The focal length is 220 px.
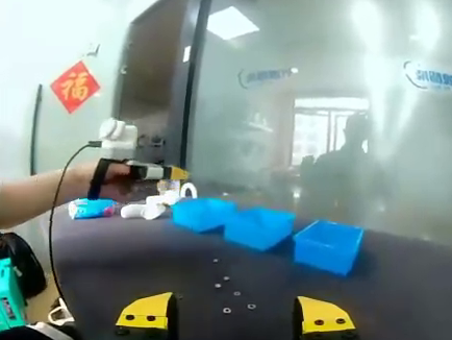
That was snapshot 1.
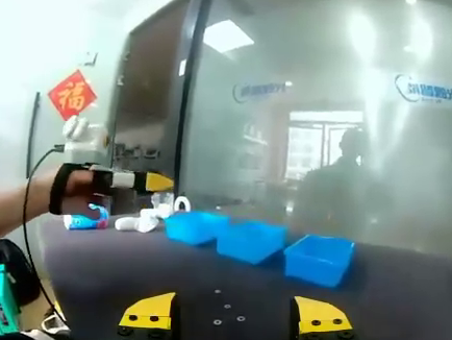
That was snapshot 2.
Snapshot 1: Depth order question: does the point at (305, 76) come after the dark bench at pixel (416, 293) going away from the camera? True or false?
True.
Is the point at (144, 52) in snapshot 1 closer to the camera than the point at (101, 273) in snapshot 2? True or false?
False.
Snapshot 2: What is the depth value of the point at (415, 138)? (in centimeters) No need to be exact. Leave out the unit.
49
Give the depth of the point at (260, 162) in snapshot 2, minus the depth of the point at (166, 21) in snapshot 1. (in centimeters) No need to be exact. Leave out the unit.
-50
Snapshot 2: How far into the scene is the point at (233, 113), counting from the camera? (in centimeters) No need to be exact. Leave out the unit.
91
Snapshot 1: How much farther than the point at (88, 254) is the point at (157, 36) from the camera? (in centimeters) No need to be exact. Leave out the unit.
105
